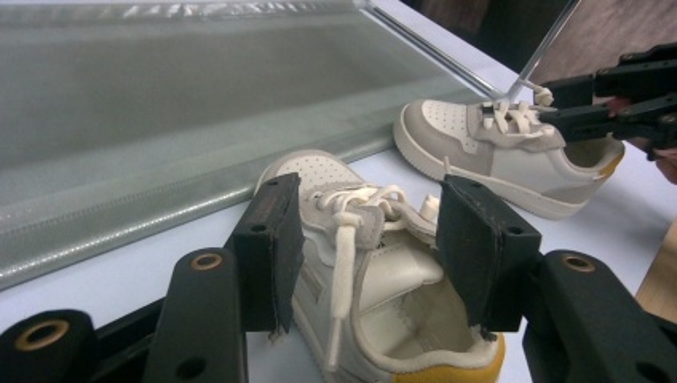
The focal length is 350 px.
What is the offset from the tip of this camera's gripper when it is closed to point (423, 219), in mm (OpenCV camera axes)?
(25, 4, 27)

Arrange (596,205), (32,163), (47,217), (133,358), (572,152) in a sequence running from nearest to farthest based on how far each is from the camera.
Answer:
(133,358) < (47,217) < (32,163) < (572,152) < (596,205)

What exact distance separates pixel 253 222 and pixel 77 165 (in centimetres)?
18.4

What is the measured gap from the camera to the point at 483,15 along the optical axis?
1265 mm

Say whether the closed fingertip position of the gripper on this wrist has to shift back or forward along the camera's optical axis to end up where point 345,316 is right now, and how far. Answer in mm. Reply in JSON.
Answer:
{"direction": "back", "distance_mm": 30}

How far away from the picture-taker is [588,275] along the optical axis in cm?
6.4

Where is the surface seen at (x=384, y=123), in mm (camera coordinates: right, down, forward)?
(40, -61, 309)

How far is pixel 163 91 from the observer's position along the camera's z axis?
267 mm

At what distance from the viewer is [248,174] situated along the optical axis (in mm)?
229

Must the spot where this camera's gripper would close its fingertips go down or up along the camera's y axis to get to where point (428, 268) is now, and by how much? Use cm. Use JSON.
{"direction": "down", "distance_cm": 2.6}

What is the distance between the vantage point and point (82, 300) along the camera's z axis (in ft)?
0.517

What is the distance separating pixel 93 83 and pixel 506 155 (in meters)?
0.307

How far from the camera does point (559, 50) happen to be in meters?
1.139

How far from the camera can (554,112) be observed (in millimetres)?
240

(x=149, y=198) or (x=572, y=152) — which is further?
(x=572, y=152)

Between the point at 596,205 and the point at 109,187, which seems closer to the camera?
the point at 109,187

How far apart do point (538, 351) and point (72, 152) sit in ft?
0.823

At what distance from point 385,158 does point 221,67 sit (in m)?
0.168

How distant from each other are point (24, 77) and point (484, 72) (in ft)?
1.543

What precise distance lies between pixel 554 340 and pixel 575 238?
0.252m

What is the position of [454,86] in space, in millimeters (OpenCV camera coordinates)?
(131, -119, 392)

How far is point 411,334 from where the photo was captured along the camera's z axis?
6.72 inches

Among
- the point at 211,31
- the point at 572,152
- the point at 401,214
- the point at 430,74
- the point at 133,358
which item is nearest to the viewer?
the point at 133,358

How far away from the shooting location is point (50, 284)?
0.159 metres

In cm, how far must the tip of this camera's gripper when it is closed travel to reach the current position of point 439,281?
6.4

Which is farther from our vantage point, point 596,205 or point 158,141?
point 596,205

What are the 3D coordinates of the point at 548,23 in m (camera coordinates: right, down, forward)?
(0.686, -0.552, 1.123)
